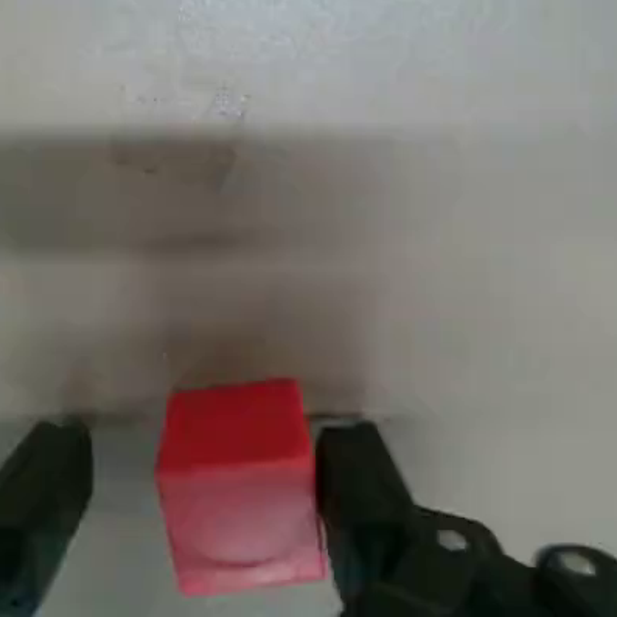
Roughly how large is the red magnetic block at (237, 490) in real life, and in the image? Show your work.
Real span: about 4.6 cm
Edges: (224, 388), (250, 586)
Span in pixels = sqrt((250 - 224)^2 + (586 - 388)^2) = 200 px
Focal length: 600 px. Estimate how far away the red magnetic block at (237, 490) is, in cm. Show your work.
Depth = focal length * real span / span in pixels = 600 * 4.6 / 200 = 13.8 cm
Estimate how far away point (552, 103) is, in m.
0.141
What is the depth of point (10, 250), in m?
0.149
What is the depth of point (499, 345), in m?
0.158
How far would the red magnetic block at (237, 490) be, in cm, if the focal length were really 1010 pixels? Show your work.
Depth = focal length * real span / span in pixels = 1010 * 4.6 / 200 = 23.2 cm
